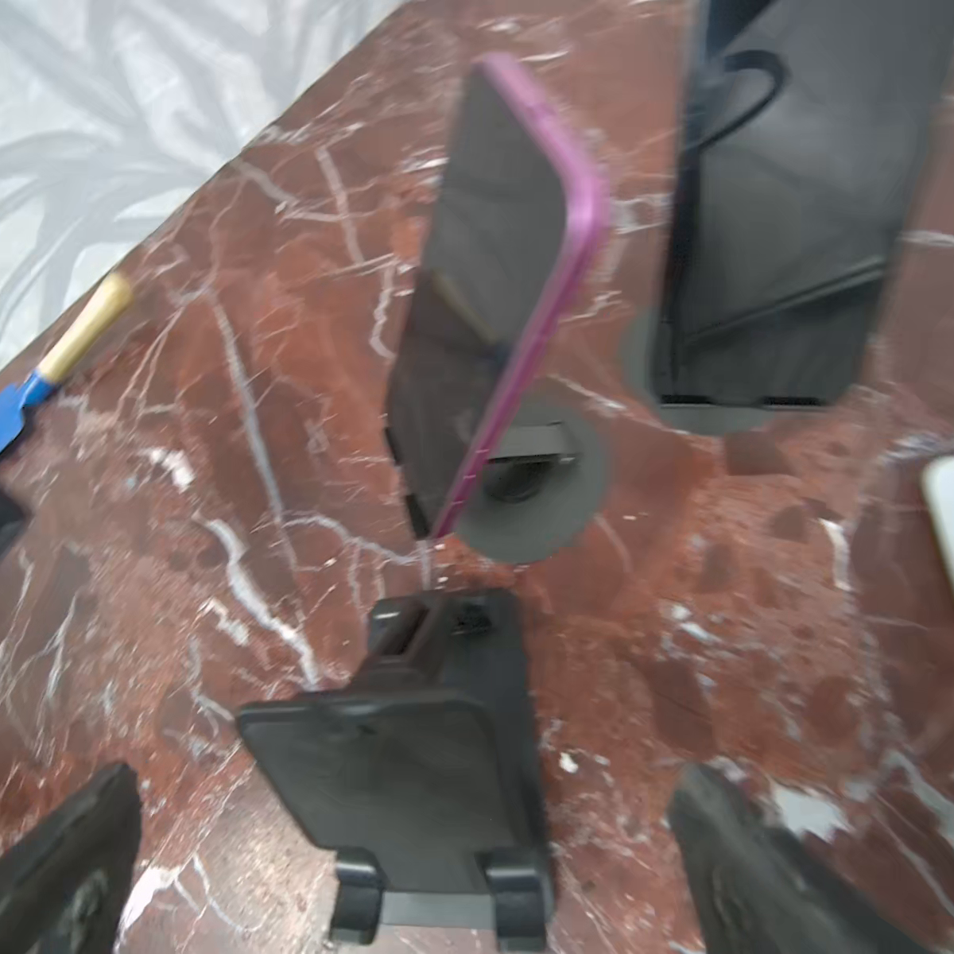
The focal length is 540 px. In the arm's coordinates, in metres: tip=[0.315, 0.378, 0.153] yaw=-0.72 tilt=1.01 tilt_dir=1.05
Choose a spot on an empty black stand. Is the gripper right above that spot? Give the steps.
Empty black stand: at (424, 759)
Spot straight below the gripper: (467, 794)
Error right in the picture ≈ -0.008 m
Error up in the picture ≈ 0.008 m
Picture right, in the arm's axes = (cos(yaw), sin(yaw)) = (cos(-0.72), sin(-0.72)) = (0.752, -0.659)
Picture up, in the arm's axes = (-sin(yaw), cos(yaw)) = (0.659, 0.752)
Move = error right × picture right + error up × picture up = -0.008 × (0.752, -0.659) + 0.008 × (0.659, 0.752) = (-0.001, 0.011) m
Target = tip + move = (0.315, 0.378) + (-0.001, 0.011) = (0.314, 0.389) m
Distance to move = √((-0.001)² + 0.011²) = 0.011 m
Lined up (within 0.02 m)? 0.011 < 0.02, so yes
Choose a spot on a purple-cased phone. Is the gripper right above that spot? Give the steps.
Purple-cased phone: at (498, 272)
Spot straight below the gripper: (467, 794)
Error right in the picture ≈ 0.027 m
Error up in the picture ≈ 0.115 m
Picture right, in the arm's axes = (cos(yaw), sin(yaw)) = (cos(-0.72), sin(-0.72)) = (0.752, -0.659)
Picture up, in the arm's axes = (-sin(yaw), cos(yaw)) = (0.659, 0.752)
Move = error right × picture right + error up × picture up = 0.027 × (0.752, -0.659) + 0.115 × (0.659, 0.752) = (0.096, 0.069) m
Target = tip + move = (0.315, 0.378) + (0.096, 0.069) = (0.411, 0.447) m
Distance to move = √(0.096² + 0.069²) = 0.118 m
Lined up (within 0.02 m)? 0.118 ≥ 0.02, so no
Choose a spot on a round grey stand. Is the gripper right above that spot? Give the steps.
Round grey stand: at (539, 502)
Spot straight below the gripper: (467, 794)
Error right in the picture ≈ 0.025 m
Error up in the picture ≈ 0.117 m
Picture right, in the arm's axes = (cos(yaw), sin(yaw)) = (cos(-0.72), sin(-0.72)) = (0.752, -0.659)
Picture up, in the arm's axes = (-sin(yaw), cos(yaw)) = (0.659, 0.752)
Move = error right × picture right + error up × picture up = 0.025 × (0.752, -0.659) + 0.117 × (0.659, 0.752) = (0.096, 0.072) m
Target = tip + move = (0.315, 0.378) + (0.096, 0.072) = (0.411, 0.450) m
Distance to move = √(0.096² + 0.072²) = 0.120 m
Lined up (within 0.02 m)? 0.120 ≥ 0.02, so no
